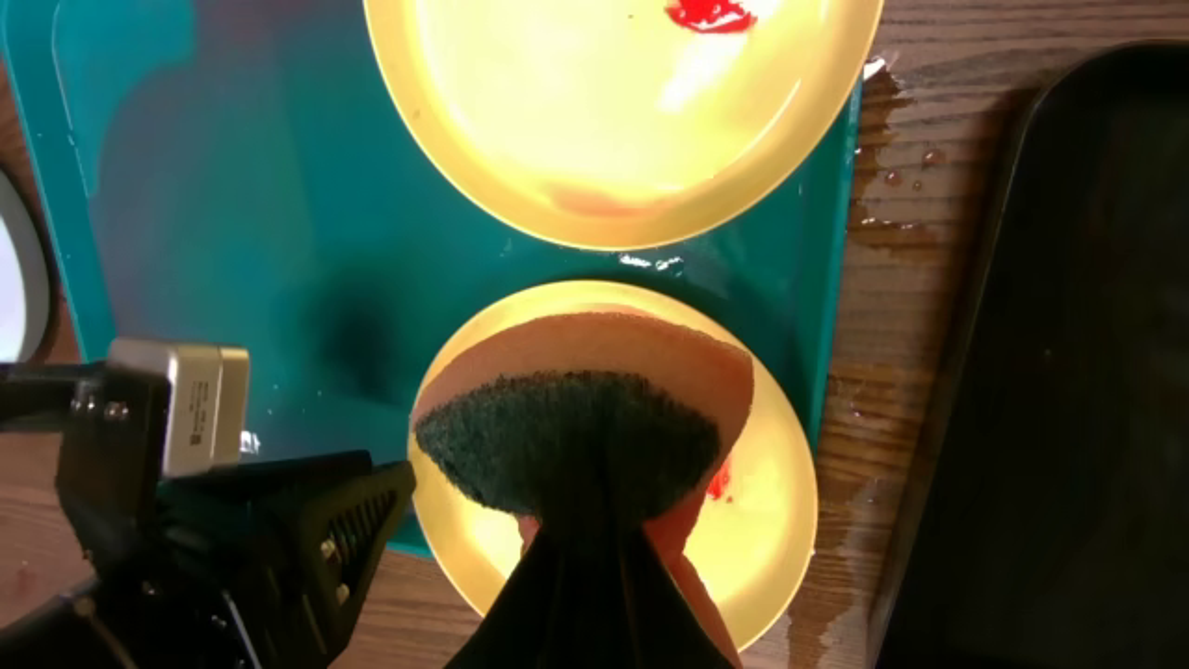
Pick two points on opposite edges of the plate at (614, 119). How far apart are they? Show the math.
Physical size: about 16.5 cm
Edges: (407, 125), (829, 125)
Size in the image = 829 - 407 = 422 px
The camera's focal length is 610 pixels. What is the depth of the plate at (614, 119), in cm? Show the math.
Distance from the camera = focal length * physical size / size in the image = 610 * 16.5 / 422 = 23.9 cm
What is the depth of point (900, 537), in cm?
25.9
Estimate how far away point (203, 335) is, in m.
0.346
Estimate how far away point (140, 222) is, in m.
0.337
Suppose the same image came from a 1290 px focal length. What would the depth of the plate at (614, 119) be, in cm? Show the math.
Distance from the camera = focal length * physical size / size in the image = 1290 * 16.5 / 422 = 50.4 cm
